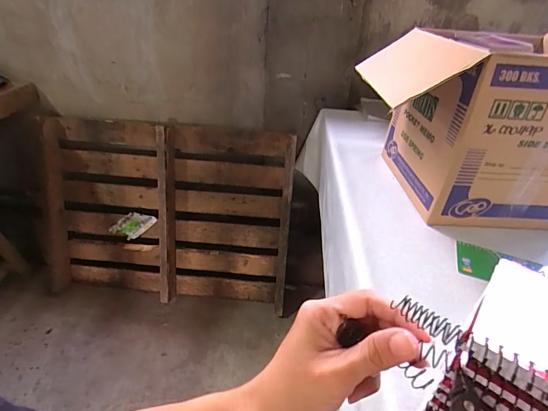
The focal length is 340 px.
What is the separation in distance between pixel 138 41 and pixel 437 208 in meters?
1.089

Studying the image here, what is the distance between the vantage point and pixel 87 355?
1257 mm

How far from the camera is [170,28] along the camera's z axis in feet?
3.627

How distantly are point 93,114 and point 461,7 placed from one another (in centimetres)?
130.4

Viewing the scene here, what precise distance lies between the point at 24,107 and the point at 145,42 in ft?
1.549

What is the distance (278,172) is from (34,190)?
971 mm

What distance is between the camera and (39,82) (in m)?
1.224

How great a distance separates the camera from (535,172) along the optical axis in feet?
1.782

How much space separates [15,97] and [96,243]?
607 mm

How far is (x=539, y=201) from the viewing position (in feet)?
1.889

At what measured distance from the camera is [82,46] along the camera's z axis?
1.165 meters

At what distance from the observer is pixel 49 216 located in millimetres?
1373

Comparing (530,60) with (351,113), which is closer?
(530,60)

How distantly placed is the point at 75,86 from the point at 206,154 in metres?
0.525

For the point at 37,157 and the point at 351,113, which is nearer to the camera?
the point at 351,113

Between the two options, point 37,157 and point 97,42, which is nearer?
point 97,42

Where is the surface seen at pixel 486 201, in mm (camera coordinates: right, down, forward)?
(365, -7, 578)

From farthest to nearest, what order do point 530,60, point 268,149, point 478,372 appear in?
point 268,149 → point 530,60 → point 478,372

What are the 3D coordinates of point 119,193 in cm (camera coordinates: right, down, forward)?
(-61.8, -4.6, 134.5)

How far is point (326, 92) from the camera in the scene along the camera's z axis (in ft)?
3.795

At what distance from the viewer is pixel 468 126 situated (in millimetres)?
506

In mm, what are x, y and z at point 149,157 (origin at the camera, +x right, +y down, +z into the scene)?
(-482, -184, 1306)

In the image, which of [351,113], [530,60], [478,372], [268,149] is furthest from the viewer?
[268,149]
